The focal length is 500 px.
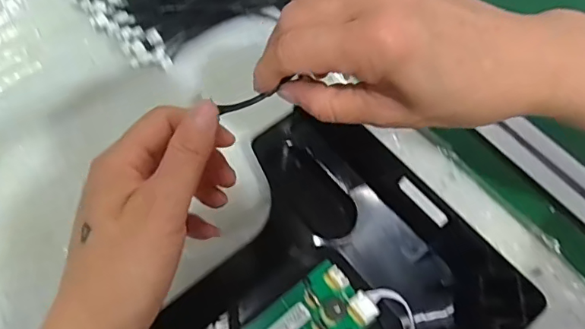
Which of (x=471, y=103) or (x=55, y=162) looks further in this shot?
(x=55, y=162)

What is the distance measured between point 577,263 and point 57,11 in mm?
491

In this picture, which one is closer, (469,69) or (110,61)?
(469,69)

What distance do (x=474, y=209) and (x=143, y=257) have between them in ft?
0.893

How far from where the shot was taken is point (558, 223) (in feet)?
1.330

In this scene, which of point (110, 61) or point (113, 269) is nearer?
point (113, 269)

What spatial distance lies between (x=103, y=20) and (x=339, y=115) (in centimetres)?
28.4

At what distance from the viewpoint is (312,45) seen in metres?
0.218

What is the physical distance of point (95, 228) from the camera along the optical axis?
20.5 centimetres

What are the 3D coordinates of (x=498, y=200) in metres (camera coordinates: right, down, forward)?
(0.151, 0.025, 0.407)

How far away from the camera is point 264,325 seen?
0.337m

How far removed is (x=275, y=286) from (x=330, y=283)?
0.120 feet

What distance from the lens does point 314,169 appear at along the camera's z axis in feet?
1.266

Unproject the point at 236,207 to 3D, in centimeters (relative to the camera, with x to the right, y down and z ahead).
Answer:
(-4.4, 3.2, 38.3)

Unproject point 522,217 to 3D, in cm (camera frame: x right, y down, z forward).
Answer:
(16.6, 3.7, 40.4)

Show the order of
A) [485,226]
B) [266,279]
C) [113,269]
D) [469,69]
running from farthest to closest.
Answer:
[485,226]
[266,279]
[469,69]
[113,269]

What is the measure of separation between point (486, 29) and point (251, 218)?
22.3cm

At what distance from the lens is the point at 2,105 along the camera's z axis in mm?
409

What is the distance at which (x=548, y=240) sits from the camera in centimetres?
39.7

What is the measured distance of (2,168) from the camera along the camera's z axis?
0.379m

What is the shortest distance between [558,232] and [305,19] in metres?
0.278

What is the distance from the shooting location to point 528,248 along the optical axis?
0.389 meters

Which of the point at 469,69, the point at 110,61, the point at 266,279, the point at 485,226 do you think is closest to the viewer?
the point at 469,69
